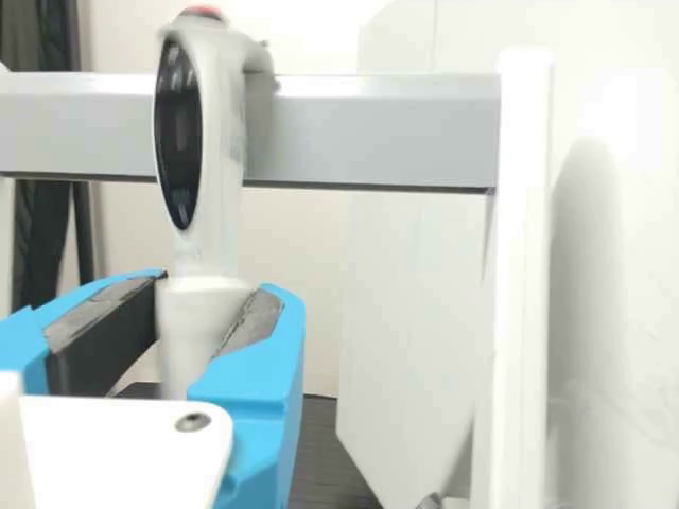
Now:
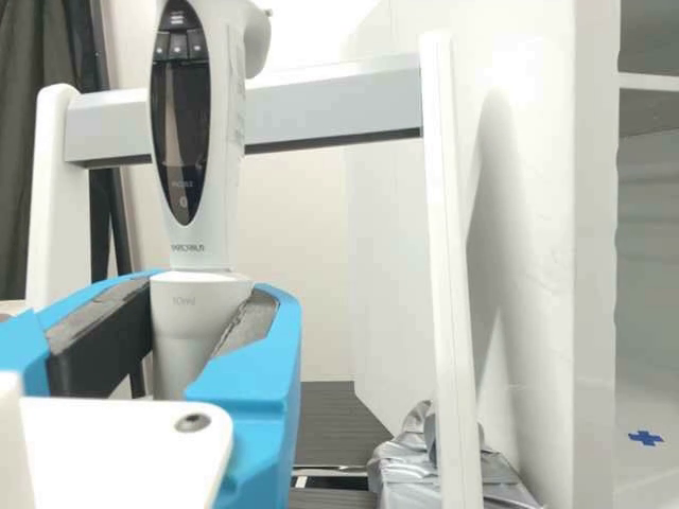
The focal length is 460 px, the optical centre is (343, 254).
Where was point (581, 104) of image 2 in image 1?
out of view
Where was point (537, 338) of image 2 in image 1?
[616, 489]
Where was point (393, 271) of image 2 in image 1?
[402, 320]
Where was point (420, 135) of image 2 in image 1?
[488, 192]
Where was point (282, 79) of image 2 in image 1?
[298, 91]
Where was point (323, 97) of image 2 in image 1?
[355, 125]
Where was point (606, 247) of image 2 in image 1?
out of view
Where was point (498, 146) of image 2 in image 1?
[586, 215]
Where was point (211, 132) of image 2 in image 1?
moved
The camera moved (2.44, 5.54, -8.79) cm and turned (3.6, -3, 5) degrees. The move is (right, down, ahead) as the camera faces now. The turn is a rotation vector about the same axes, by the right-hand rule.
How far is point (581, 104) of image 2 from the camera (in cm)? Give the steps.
Same point in image 1: out of view, so can't triangulate
Depth ≈ 24.8 cm
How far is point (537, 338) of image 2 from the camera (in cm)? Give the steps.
Same point in image 1: (616, 489)
Lens distortion: small
Corrected for the turn = (616, 489) rotated by (-3.6, 3, -5) degrees = (682, 508)
Disparity in y = 508 - 338 = 170 px
Pixels from centre = 508 - 254 = 254 px
Depth = (focal length × move down - pixels from centre × move ahead) / disparity = (460 × 5.54 - 254 × (-8.79)) / 170 = (2548.4 - (-2232.66)) / 170 = 4781.06 / 170 = 28.1 cm
